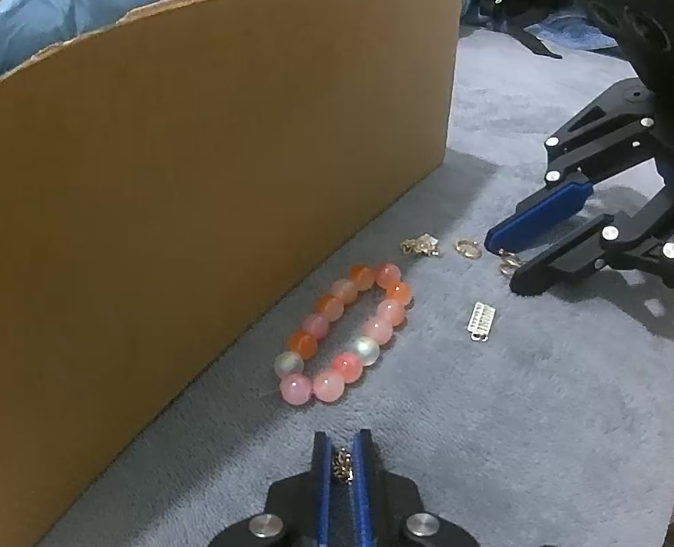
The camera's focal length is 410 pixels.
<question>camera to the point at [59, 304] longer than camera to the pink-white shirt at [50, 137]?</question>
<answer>not in view</answer>
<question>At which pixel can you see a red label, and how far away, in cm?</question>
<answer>no red label visible</answer>
<question>Estimate the distance between the camera and the small gold charm at [342, 464]. Measure in cm.</question>
<answer>10.9 centimeters</answer>
